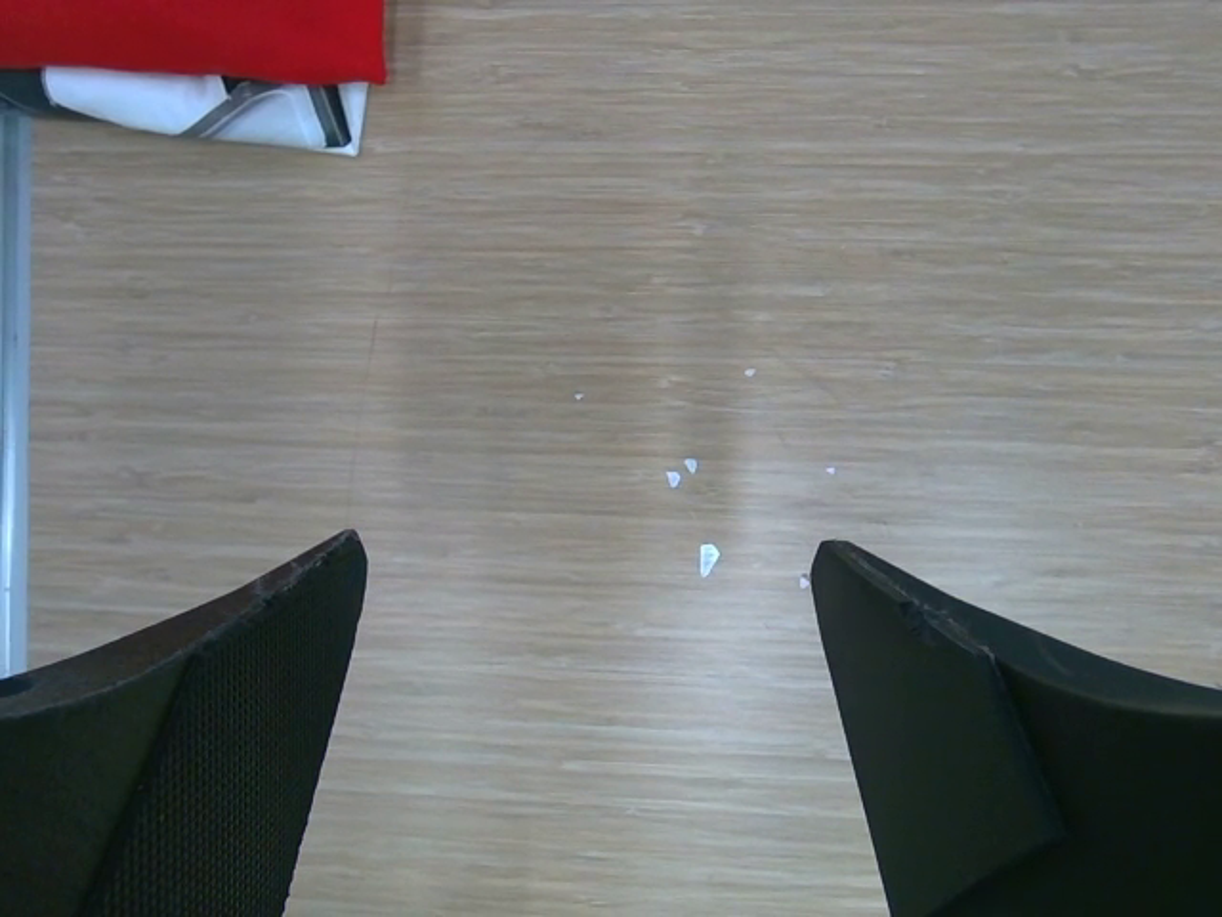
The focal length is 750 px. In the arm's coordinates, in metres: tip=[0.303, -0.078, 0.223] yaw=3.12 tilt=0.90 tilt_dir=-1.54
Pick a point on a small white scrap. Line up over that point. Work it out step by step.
Small white scrap: at (711, 554)
Where the gripper would land: (629, 510)
Offset right in the image ≈ 0.038 m
Offset up in the image ≈ -0.022 m
Image right, in the arm's axes = (cos(yaw), sin(yaw)) = (cos(3.12), sin(3.12)) = (-1.000, 0.022)
Image up, in the arm's axes = (-sin(yaw), cos(yaw)) = (-0.022, -1.000)
Move = offset right × image right + offset up × image up = 0.038 × (-1.000, 0.022) + (-0.022) × (-0.022, -1.000) = (-0.038, 0.023) m
Goal = tip + move = (0.303, -0.078) + (-0.038, 0.023) = (0.265, -0.055) m
Length of the move = √((-0.038)² + 0.023²) = 0.044 m
Lined up to begin with (within 0.02 m)? 0.044 ≥ 0.02, so no
